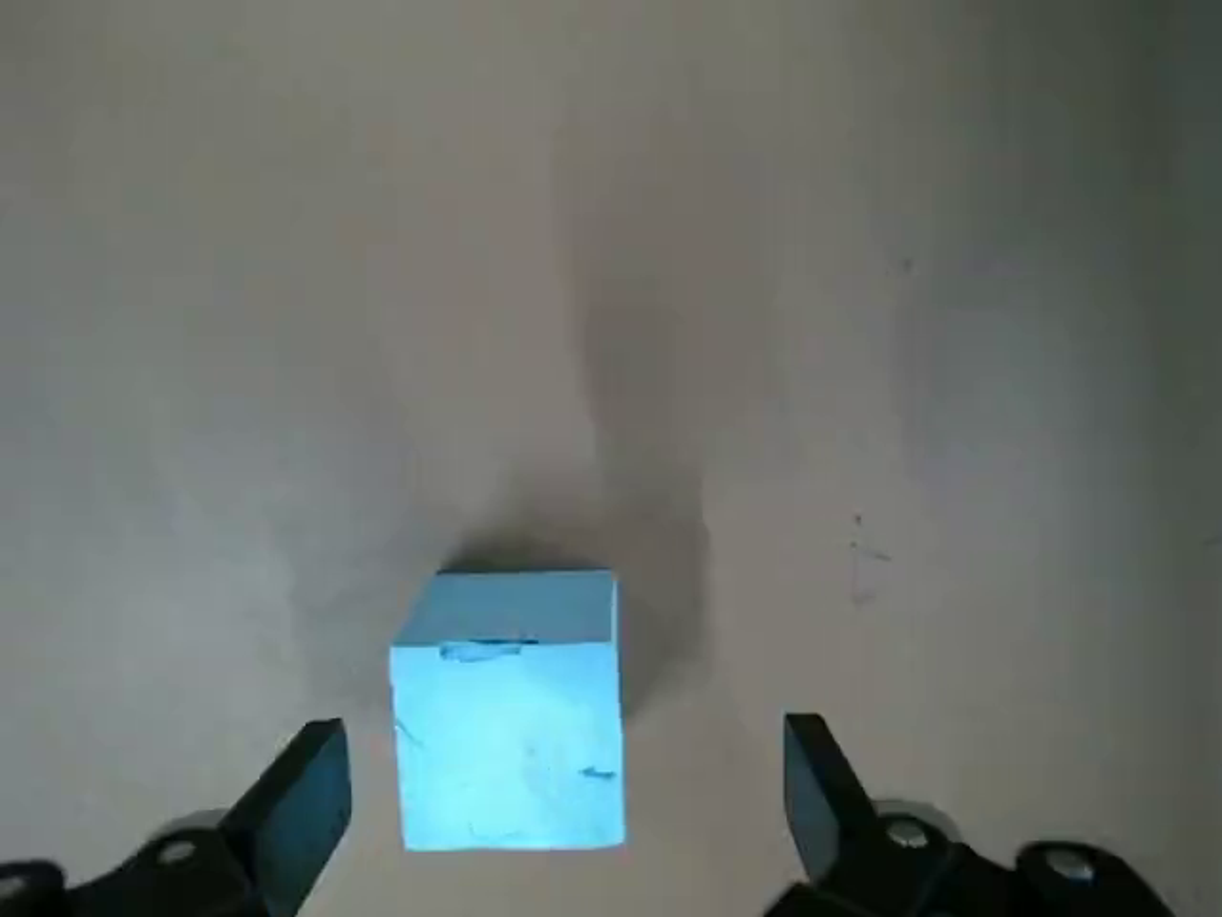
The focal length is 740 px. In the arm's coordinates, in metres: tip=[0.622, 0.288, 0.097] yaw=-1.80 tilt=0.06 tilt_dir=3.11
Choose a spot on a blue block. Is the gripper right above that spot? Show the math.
Blue block: at (510, 707)
Where the gripper would land: (576, 681)
Error right in the picture ≈ -0.015 m
Error up in the picture ≈ -0.007 m
Picture right, in the arm's axes = (cos(yaw), sin(yaw)) = (cos(-1.80), sin(-1.80)) = (-0.227, -0.974)
Picture up, in the arm's axes = (-sin(yaw), cos(yaw)) = (0.974, -0.227)
Move = error right × picture right + error up × picture up = -0.015 × (-0.227, -0.974) + (-0.007) × (0.974, -0.227) = (-0.003, 0.016) m
Target = tip + move = (0.622, 0.288) + (-0.003, 0.016) = (0.619, 0.304) m
Length of the move = √((-0.003)² + 0.016²) = 0.016 m
Lined up (within 0.02 m)? 0.016 < 0.02, so yes
